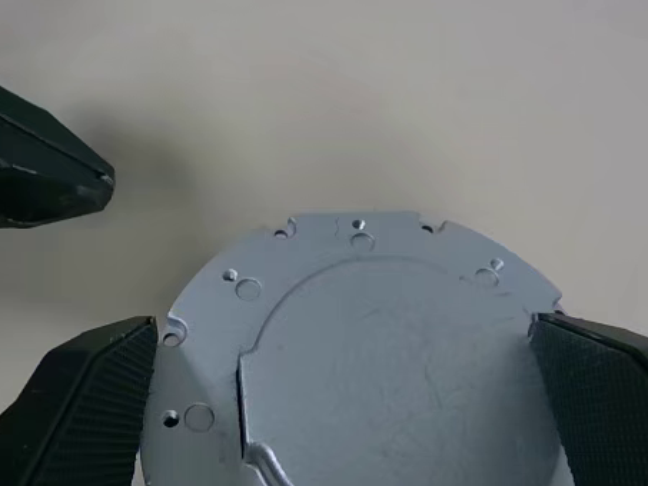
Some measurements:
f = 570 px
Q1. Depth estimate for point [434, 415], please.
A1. 9 centimeters.

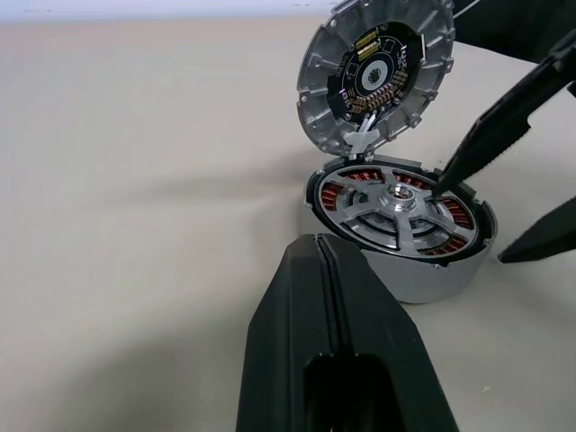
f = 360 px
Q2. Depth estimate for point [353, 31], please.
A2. 16 centimeters.

